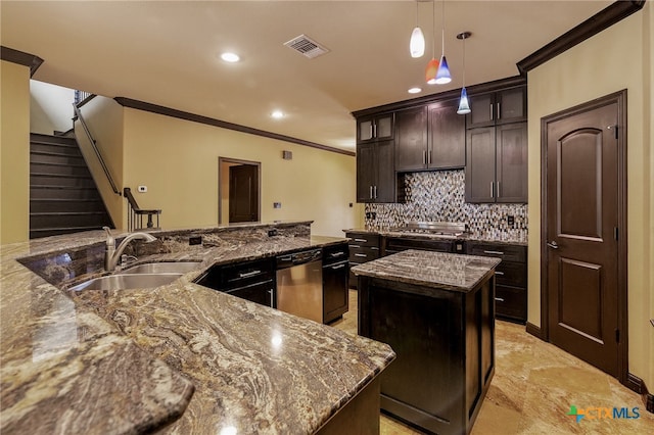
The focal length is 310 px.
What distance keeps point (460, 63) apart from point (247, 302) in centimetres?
323

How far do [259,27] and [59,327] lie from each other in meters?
2.63

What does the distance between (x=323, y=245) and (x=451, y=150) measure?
2227 millimetres

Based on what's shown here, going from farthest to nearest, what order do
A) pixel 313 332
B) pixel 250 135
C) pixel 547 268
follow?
pixel 250 135, pixel 547 268, pixel 313 332

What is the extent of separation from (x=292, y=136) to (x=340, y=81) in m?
3.10

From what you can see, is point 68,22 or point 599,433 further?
point 68,22

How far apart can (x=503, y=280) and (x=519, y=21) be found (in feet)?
8.26

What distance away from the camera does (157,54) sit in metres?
3.03

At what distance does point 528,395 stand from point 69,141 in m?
7.69

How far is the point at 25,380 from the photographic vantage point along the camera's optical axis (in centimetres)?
41

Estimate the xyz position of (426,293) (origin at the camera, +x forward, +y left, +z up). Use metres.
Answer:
(1.76, -0.56, -0.43)

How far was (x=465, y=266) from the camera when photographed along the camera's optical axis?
209 cm

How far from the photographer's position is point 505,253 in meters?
3.49

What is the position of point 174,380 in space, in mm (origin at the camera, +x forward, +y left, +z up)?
(444, 216, -230)

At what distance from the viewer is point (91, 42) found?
2795 millimetres

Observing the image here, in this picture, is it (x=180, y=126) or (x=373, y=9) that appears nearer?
(x=373, y=9)

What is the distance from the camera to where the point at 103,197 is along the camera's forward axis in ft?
16.6

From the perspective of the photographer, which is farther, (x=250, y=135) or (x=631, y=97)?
(x=250, y=135)

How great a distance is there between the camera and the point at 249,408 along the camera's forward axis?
65cm

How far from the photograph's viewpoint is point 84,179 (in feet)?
17.6

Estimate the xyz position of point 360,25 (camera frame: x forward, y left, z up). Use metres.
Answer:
(2.53, -0.27, 1.55)

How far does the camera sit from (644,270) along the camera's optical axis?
7.17ft

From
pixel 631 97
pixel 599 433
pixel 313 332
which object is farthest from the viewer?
pixel 631 97
